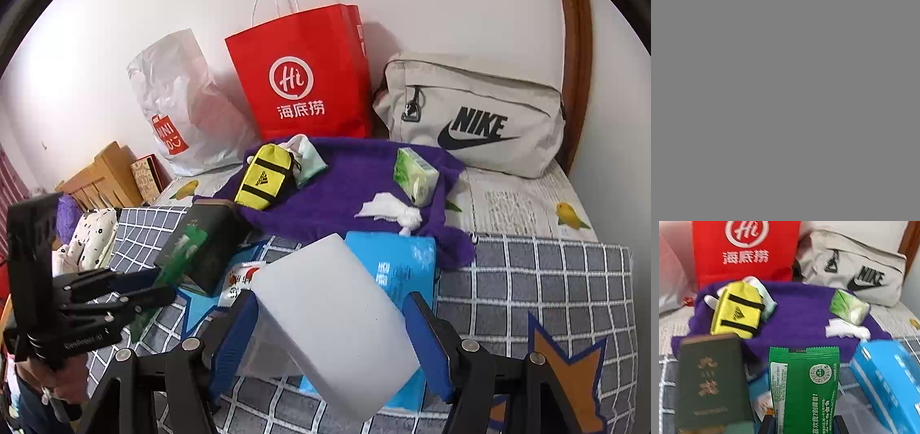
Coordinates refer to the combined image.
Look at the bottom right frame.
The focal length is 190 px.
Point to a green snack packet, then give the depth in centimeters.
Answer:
(806, 420), 10.8 centimeters

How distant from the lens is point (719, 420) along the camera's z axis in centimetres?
13.9

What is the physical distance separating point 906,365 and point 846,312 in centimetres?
18.2

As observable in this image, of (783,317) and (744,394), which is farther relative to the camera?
(783,317)

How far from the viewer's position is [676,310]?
0.36 metres

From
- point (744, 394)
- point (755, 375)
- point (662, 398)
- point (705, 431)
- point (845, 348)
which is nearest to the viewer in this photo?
point (705, 431)

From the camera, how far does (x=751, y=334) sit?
0.29m

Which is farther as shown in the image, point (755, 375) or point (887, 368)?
point (755, 375)

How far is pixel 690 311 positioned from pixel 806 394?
0.34 m

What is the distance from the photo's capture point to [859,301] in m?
0.36

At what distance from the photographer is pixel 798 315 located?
0.38 meters

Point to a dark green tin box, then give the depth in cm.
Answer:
[710,386], 16.3 cm

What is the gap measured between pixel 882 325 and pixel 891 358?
8.19 inches

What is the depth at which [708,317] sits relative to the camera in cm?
30.8

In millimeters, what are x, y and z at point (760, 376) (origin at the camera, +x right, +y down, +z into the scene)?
(-40, 66, 254)

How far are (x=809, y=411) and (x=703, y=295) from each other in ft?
1.01

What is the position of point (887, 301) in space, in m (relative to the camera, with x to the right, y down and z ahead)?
(0.286, -0.090, 0.506)

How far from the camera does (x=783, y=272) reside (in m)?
0.44

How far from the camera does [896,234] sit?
0.60m
